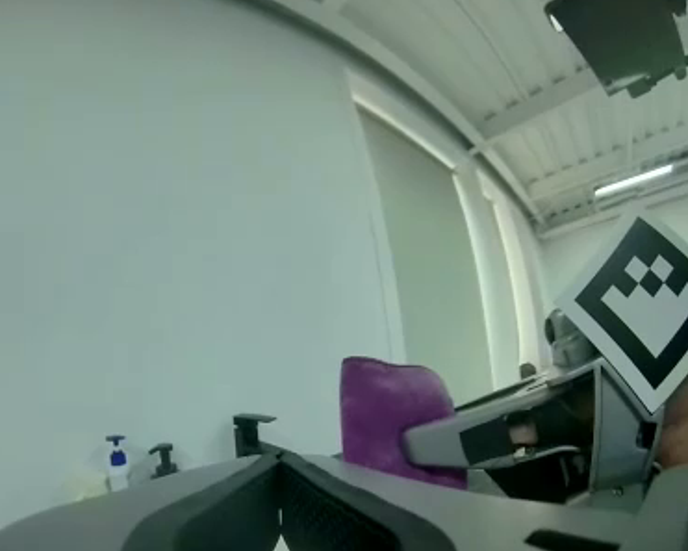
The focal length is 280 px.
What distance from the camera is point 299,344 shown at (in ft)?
2.481

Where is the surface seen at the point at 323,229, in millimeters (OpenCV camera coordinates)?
(-62, -150, 908)

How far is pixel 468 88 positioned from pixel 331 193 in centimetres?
137.0

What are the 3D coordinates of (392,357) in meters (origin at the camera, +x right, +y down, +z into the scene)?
(0.182, 0.291, 1.011)

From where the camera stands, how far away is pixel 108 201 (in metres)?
0.488

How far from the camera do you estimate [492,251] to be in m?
2.142

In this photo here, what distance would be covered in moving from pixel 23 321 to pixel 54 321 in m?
0.069

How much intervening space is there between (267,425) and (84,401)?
17.60 inches

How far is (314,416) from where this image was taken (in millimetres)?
738

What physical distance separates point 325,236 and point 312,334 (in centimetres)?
31.9

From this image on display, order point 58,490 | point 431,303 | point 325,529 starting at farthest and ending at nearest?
1. point 431,303
2. point 58,490
3. point 325,529

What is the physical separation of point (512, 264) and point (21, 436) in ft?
10.248

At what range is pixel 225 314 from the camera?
0.628 meters

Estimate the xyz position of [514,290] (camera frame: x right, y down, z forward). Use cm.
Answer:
(150.3, 9.8, 242.2)

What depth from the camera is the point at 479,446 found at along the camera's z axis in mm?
134

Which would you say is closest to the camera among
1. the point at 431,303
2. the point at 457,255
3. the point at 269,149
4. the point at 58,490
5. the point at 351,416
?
the point at 351,416

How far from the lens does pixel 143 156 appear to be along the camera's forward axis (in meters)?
0.566

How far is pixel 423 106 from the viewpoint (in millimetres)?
1710

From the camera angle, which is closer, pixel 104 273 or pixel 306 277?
pixel 104 273

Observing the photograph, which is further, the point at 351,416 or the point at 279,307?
the point at 279,307

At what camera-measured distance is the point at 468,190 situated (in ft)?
6.837

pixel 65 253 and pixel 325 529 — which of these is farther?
pixel 65 253

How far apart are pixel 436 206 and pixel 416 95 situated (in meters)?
0.661
